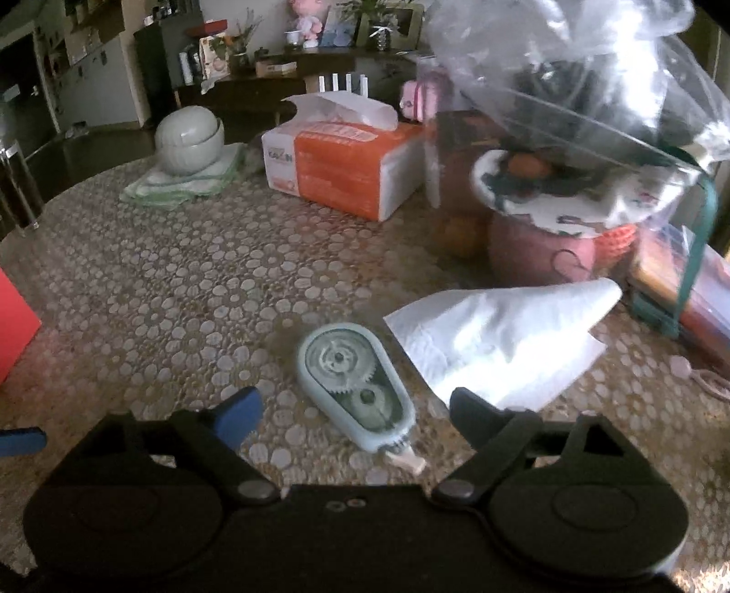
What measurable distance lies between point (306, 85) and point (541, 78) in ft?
5.452

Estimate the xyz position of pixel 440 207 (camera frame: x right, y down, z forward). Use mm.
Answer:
(66, -83, 258)

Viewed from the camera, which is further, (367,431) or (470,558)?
(367,431)

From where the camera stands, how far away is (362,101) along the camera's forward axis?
24.0 cm

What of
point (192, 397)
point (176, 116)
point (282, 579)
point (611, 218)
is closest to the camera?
point (282, 579)

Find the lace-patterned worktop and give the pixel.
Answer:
[183,283]

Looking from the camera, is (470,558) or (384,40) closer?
(470,558)

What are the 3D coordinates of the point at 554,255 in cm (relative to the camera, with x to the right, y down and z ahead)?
(12.1, -3.4, 18.2)

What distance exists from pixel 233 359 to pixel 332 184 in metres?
0.165

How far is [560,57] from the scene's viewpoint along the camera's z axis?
0.103 m

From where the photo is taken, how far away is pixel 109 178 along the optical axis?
1.357 feet

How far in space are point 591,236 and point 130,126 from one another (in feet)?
11.288

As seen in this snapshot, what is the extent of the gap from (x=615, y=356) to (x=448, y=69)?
0.227m

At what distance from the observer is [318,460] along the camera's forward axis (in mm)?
160

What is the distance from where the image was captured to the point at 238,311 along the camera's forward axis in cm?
22.5

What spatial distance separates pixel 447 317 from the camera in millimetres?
188

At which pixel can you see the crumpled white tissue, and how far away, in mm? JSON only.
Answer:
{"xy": [497, 338], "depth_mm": 177}

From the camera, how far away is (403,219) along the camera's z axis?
0.940ft

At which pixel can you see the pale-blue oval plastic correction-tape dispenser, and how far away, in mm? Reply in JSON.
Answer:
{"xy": [354, 388], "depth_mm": 172}

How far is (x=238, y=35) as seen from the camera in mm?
1553
